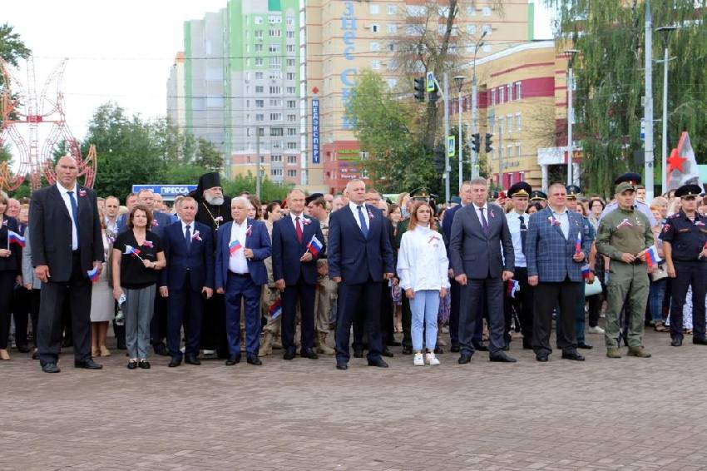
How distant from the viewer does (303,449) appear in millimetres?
8000

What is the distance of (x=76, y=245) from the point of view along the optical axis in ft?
41.2

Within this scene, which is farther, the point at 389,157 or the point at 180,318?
the point at 389,157

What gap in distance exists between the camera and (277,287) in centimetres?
1328

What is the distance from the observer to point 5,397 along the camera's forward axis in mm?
10547

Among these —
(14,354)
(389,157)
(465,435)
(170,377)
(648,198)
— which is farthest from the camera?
(389,157)

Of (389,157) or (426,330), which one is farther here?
(389,157)

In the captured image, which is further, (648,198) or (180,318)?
(648,198)

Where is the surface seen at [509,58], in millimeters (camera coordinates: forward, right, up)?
(76062, 10839, 12284)

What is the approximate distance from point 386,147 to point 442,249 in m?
50.7

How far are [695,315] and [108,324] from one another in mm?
7772

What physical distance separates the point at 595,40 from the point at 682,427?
37356mm

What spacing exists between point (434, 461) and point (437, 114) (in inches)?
2119

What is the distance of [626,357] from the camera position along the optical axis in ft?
43.2

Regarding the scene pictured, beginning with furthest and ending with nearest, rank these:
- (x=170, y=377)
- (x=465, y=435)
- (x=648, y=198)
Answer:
(x=648, y=198) → (x=170, y=377) → (x=465, y=435)

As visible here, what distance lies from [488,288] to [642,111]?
33168 mm

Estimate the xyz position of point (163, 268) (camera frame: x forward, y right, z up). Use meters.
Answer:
(12.98, -2.25, -0.39)

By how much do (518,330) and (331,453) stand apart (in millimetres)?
8504

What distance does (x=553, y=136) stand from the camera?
55219 millimetres

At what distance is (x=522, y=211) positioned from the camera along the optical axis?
47.8 ft

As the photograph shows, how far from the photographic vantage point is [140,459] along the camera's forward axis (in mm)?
7699

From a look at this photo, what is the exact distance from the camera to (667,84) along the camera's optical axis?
42.9m

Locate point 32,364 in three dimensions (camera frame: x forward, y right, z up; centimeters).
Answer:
(1304, -382, -154)
